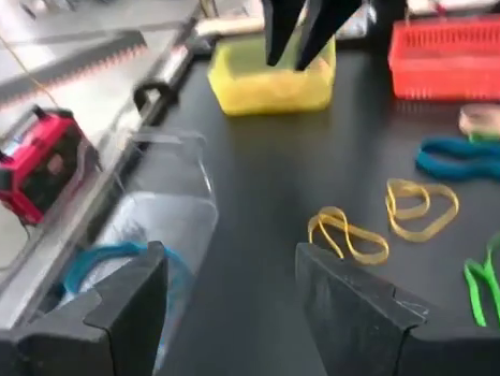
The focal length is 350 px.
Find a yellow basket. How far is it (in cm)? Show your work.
Pixel: (256, 89)
Edge pixels: (208, 77), (333, 70)
Size in pixels = sqrt((333 - 208)^2 + (77 - 70)^2) = 125 px
Physical size: about 18.3 cm
Depth = focal length * physical size / size in pixels = 350 * 18.3 / 125 = 51.2 cm
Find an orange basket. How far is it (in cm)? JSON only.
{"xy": [442, 47], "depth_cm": 50.7}
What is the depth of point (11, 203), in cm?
160.1
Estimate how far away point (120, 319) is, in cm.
6.5
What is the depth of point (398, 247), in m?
0.351
